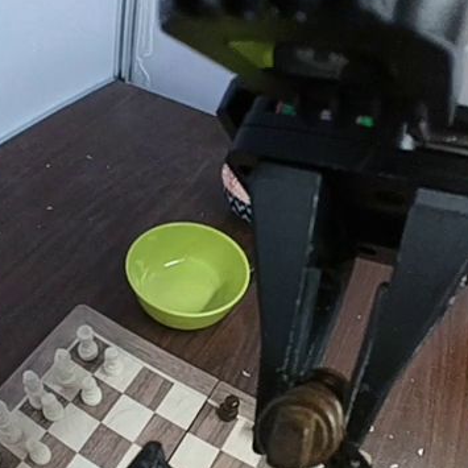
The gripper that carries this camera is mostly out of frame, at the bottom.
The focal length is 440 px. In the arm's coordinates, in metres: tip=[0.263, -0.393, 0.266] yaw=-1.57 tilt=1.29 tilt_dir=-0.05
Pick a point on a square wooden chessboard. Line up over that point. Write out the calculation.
Square wooden chessboard: at (164, 401)
Going straight down, the gripper lands at: (250, 462)
Error right in the image ≈ -0.032 m
Error up in the image ≈ 0.126 m
Image right, in the arm's axes = (cos(yaw), sin(yaw)) = (cos(-1.57), sin(-1.57)) = (0.001, -1.000)
Image up, in the arm's axes = (-sin(yaw), cos(yaw)) = (1.000, 0.001)
Move = error right * image right + error up * image up = -0.032 * (0.001, -1.000) + 0.126 * (1.000, 0.001) = (0.126, 0.032) m
New position = tip + move = (0.263, -0.393) + (0.126, 0.032) = (0.389, -0.361) m
Distance to move = sqrt(0.126^2 + 0.032^2) = 0.130 m
Lined up to begin with (within 0.02 m)? 0.130 >= 0.02, so no
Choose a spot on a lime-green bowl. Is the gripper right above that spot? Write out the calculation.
Lime-green bowl: at (187, 272)
Going straight down, the gripper lands at: (250, 462)
Error right in the image ≈ -0.028 m
Error up in the image ≈ 0.274 m
Image right, in the arm's axes = (cos(yaw), sin(yaw)) = (cos(-1.57), sin(-1.57)) = (0.001, -1.000)
Image up, in the arm's axes = (-sin(yaw), cos(yaw)) = (1.000, 0.001)
Move = error right * image right + error up * image up = -0.028 * (0.001, -1.000) + 0.274 * (1.000, 0.001) = (0.274, 0.028) m
New position = tip + move = (0.263, -0.393) + (0.274, 0.028) = (0.537, -0.365) m
Distance to move = sqrt(0.274^2 + 0.028^2) = 0.275 m
Lined up (within 0.02 m)? 0.275 >= 0.02, so no
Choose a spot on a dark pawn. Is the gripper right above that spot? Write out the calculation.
Dark pawn: at (228, 410)
Going straight down, the gripper lands at: (250, 462)
Error right in the image ≈ 0.017 m (measured parallel to the ground, though from here the point appears left of the landing spot)
Error up in the image ≈ 0.117 m
Image right, in the arm's axes = (cos(yaw), sin(yaw)) = (cos(-1.57), sin(-1.57)) = (0.001, -1.000)
Image up, in the arm's axes = (-sin(yaw), cos(yaw)) = (1.000, 0.001)
Move = error right * image right + error up * image up = 0.017 * (0.001, -1.000) + 0.117 * (1.000, 0.001) = (0.117, -0.017) m
New position = tip + move = (0.263, -0.393) + (0.117, -0.017) = (0.380, -0.410) m
Distance to move = sqrt(0.117^2 + (-0.017)^2) = 0.118 m
Lined up (within 0.02 m)? 0.118 >= 0.02, so no
